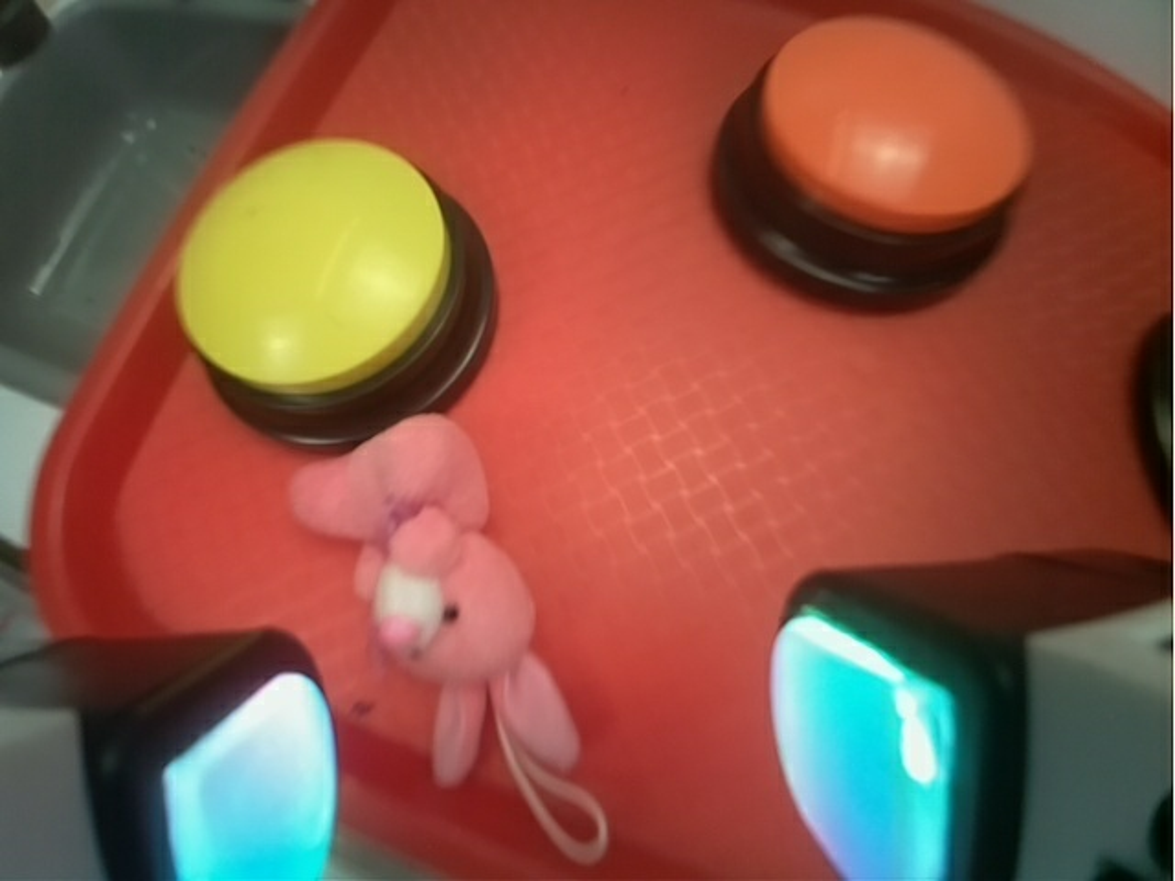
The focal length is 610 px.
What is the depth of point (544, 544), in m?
0.158
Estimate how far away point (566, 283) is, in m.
0.178
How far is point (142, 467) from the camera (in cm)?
16.8
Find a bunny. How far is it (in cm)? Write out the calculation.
Location: (450, 601)
Edges: (367, 443), (545, 830)
Apparent size = sqrt((545 - 367)**2 + (830 - 443)**2) = 426 px
Physical size ~ 9.5 cm
Distance = focal length * physical size / apparent size = 610 * 9.5 / 426 = 13.6 cm
